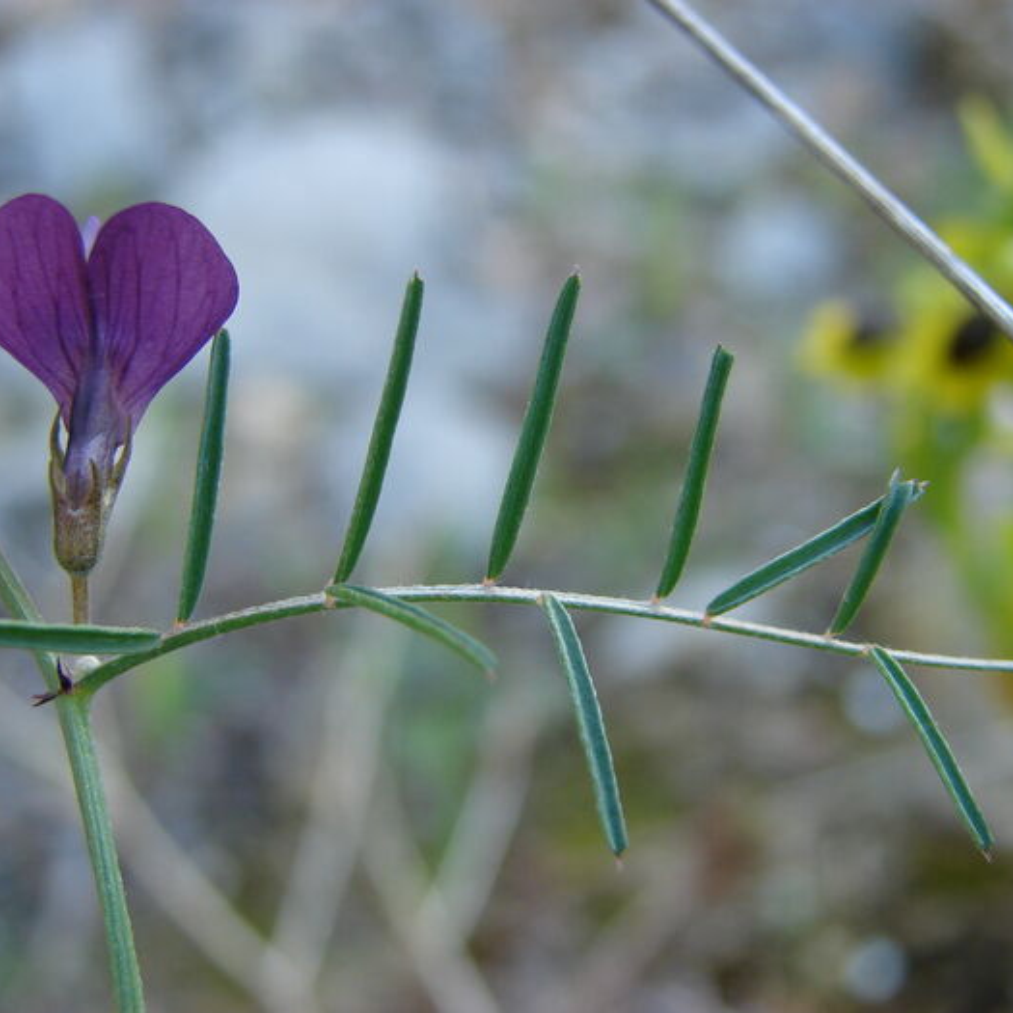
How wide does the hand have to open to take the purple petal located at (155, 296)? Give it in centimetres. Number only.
0.7
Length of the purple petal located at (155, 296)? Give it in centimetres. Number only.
1.1
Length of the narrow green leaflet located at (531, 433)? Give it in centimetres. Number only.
1.6
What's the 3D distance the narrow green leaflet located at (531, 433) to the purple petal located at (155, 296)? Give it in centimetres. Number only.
2.0
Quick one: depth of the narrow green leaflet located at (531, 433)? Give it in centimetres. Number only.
11.5
